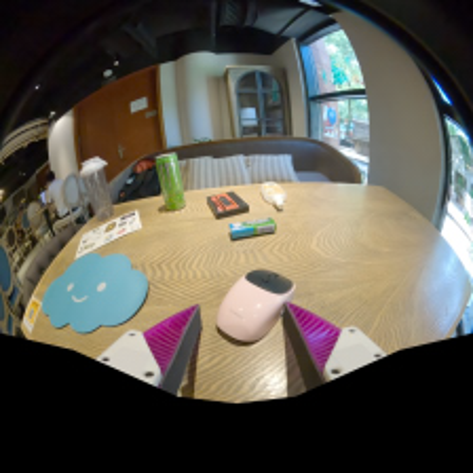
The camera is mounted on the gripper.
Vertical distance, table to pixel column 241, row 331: 2.2 centimetres
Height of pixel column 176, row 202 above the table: 2.4 centimetres
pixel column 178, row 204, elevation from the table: 1.8 centimetres
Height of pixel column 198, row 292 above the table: 0.0 centimetres
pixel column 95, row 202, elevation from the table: 7.2 centimetres
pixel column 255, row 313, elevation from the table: 3.4 centimetres
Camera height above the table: 18.7 centimetres
